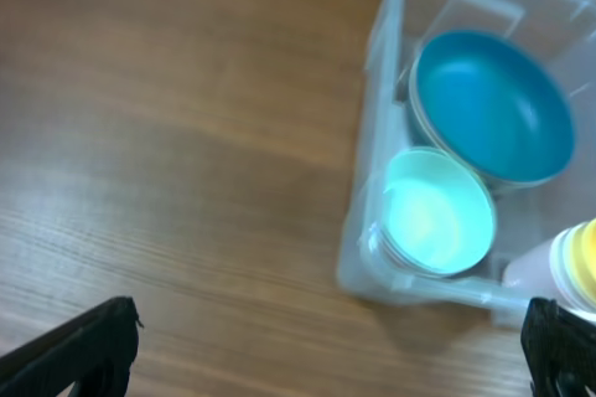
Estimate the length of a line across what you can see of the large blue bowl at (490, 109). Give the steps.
Real span ≈ 19.3 cm
Edges: (420, 54), (566, 164)
Apparent span = √((566 − 420)² + (164 − 54)²) = 183 px
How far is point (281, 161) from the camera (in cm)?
41.9
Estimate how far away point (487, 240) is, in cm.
37.3
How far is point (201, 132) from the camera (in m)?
0.41
